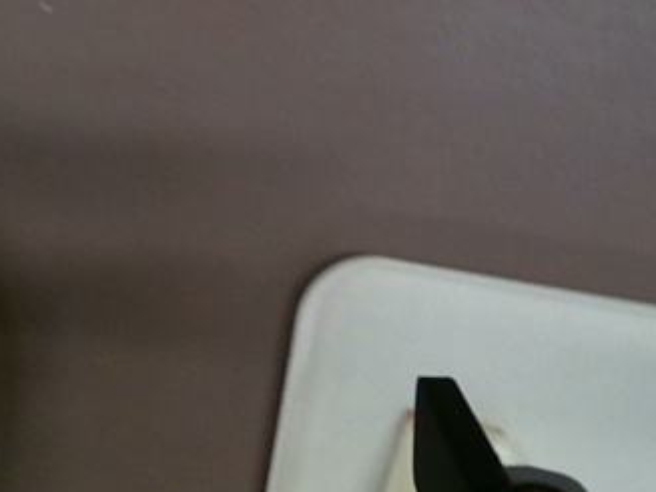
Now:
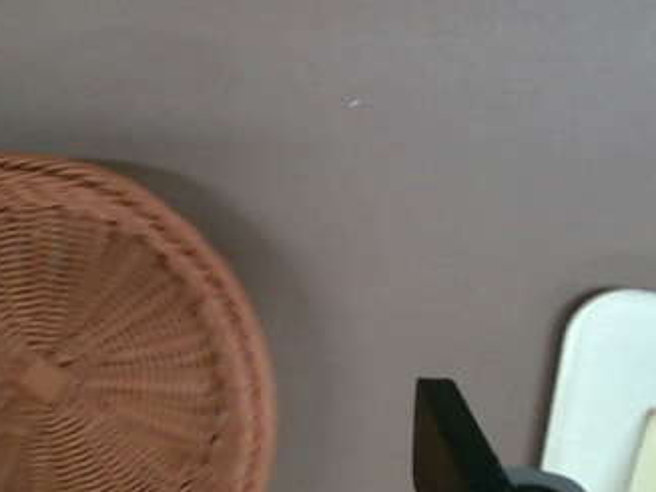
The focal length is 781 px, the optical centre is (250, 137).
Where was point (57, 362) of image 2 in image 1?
out of view
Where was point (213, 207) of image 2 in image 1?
out of view
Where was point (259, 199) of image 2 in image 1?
out of view
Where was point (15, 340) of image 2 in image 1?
out of view
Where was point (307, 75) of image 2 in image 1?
out of view
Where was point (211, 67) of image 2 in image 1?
out of view
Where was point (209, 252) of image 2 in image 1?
out of view
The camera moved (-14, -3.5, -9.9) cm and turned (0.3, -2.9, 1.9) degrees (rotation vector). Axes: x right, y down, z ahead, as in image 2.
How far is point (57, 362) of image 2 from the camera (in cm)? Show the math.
Match in image 1: out of view, so can't triangulate
Estimated depth ≈ 48.2 cm
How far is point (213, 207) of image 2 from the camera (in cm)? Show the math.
Match in image 1: out of view, so can't triangulate
Estimated depth ≈ 47.8 cm
